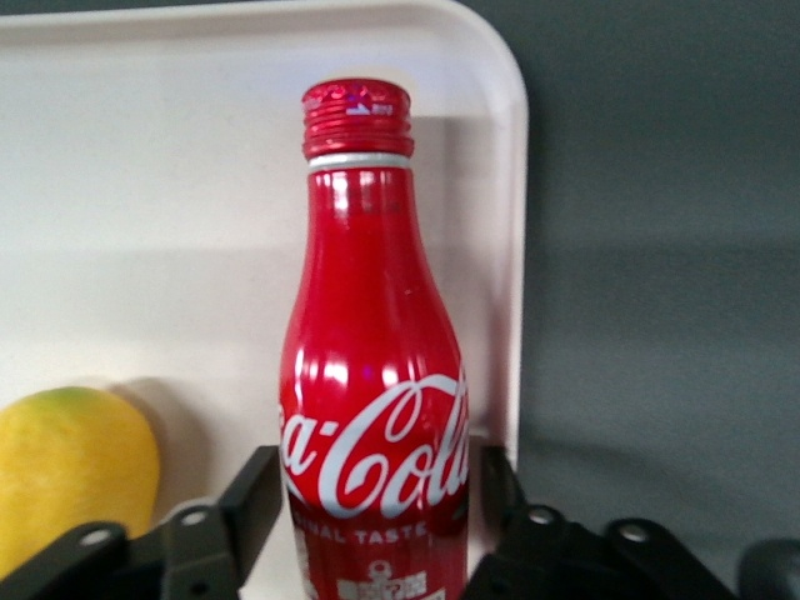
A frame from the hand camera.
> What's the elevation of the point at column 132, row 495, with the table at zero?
Relative to the table, the height of the point at column 132, row 495 is 2.6 cm.
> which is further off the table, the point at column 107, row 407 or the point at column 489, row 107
Of the point at column 107, row 407 and the point at column 489, row 107, the point at column 107, row 407 is higher.
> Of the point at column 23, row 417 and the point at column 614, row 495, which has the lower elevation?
The one that's lower is the point at column 614, row 495.
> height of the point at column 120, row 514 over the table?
Relative to the table, the height of the point at column 120, row 514 is 3.0 cm.
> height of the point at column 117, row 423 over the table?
Relative to the table, the height of the point at column 117, row 423 is 2.4 cm.
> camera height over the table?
The camera is 15.9 cm above the table.
